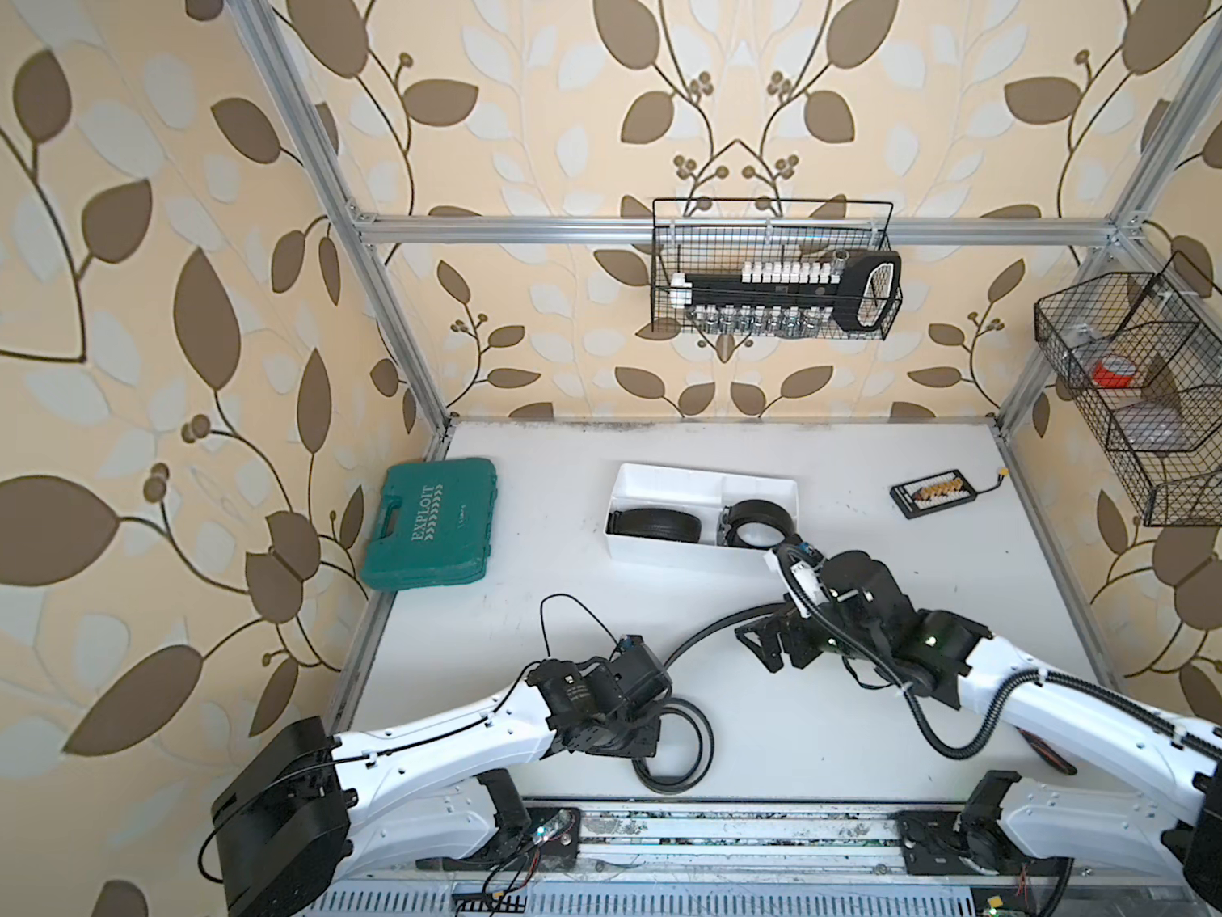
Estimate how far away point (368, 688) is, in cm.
88.8
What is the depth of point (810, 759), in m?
0.82
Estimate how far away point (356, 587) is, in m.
1.00
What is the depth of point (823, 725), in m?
0.84
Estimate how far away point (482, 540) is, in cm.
101.6
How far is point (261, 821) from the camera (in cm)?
44.0
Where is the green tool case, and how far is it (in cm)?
(435, 527), 100.2 cm
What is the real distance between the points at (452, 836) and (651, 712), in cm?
22.7
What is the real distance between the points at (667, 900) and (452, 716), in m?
0.41
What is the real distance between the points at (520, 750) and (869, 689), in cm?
38.3
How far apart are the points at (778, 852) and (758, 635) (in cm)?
29.3
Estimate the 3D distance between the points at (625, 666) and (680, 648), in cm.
24.2
